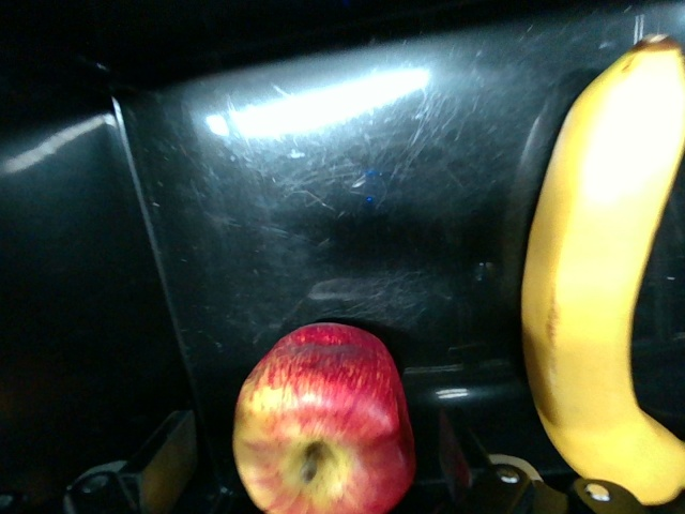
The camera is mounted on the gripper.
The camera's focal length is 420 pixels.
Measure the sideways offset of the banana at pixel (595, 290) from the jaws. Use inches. 3.9 in right
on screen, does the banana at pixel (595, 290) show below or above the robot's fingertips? above
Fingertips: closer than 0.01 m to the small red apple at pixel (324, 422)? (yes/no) no
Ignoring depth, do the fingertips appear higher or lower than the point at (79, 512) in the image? higher
